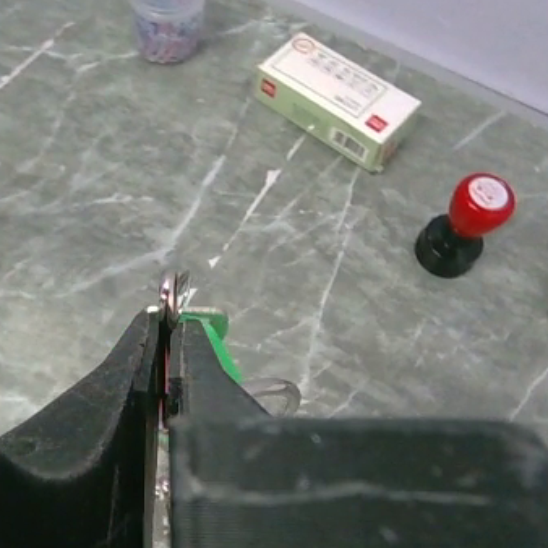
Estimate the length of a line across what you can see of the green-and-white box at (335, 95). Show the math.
Physical span ≈ 6.1 cm
Endpoints: (313, 133), (354, 63)
Span in pixels = √((354 - 313)² + (133 - 63)²) = 81 px
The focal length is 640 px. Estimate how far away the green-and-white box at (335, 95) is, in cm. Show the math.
Distance from the camera = focal length · physical span / span in pixels = 640 · 6.1 / 81 = 48.2 cm
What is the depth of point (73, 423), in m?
0.088
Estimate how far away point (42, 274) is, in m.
0.425
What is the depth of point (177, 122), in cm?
49.2
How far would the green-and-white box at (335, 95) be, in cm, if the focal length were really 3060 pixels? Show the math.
Distance from the camera = focal length · physical span / span in pixels = 3060 · 6.1 / 81 = 230.4 cm
